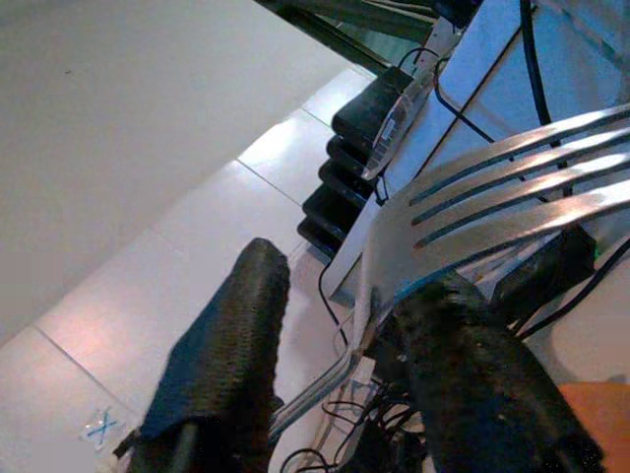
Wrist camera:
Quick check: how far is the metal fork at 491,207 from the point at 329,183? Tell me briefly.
Somewhere around 628 mm.

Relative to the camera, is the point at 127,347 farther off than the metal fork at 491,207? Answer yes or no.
Yes

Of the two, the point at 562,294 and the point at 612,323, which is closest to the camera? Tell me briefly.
The point at 612,323 is nearer.

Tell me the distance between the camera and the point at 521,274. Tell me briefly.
It's about 456 mm away.

